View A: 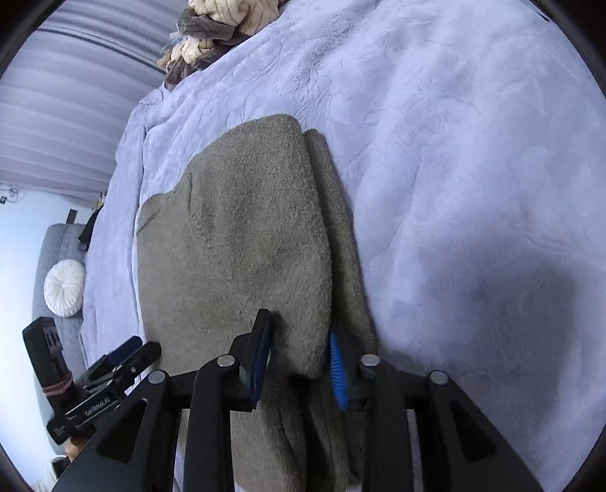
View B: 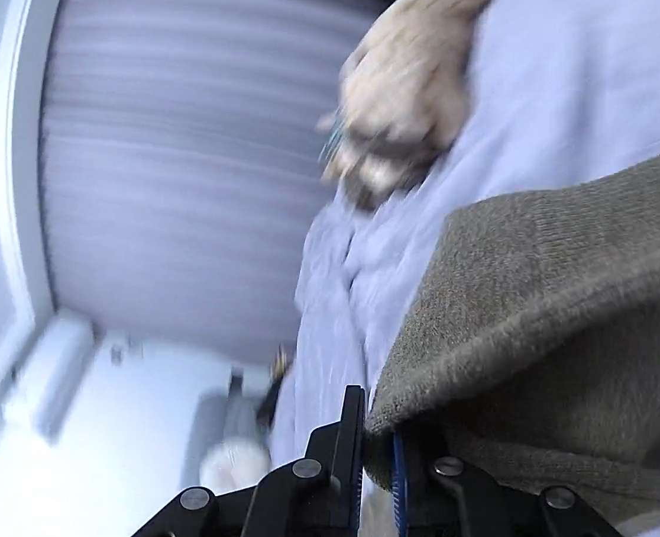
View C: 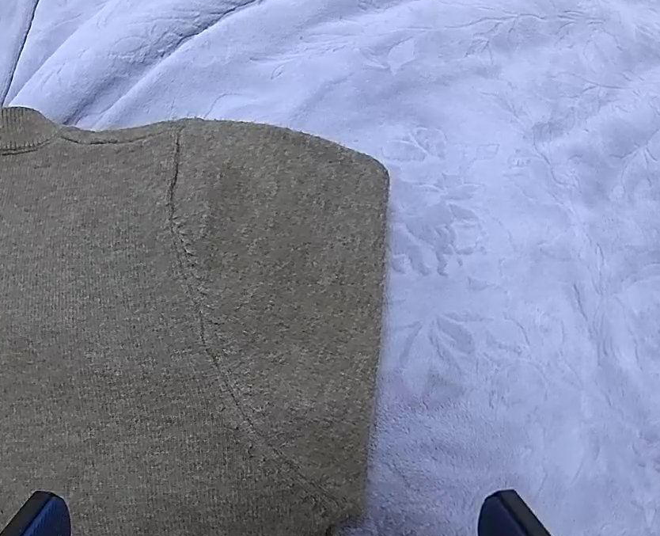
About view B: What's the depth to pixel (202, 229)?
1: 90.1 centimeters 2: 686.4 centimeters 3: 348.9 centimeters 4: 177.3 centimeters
4

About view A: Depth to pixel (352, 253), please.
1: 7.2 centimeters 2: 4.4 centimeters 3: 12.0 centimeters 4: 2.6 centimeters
3

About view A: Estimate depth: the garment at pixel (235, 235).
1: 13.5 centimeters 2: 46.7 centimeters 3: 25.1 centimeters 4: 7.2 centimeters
1

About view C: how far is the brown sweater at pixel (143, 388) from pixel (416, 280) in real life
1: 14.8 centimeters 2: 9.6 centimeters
1

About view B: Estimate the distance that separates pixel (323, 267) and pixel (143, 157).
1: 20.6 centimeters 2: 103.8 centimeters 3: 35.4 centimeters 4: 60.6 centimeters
2

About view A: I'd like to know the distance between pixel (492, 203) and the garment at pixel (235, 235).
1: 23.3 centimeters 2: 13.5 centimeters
2

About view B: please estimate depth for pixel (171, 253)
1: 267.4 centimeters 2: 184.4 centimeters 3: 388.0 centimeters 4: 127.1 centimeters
2

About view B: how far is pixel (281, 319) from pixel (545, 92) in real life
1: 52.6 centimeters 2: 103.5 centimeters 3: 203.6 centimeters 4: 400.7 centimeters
3

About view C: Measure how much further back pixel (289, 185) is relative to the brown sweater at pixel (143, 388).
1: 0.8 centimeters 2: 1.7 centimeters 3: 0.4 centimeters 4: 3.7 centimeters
4

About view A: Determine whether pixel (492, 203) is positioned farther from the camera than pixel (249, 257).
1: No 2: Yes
1

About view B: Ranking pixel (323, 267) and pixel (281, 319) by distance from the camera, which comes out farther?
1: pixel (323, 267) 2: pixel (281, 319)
2

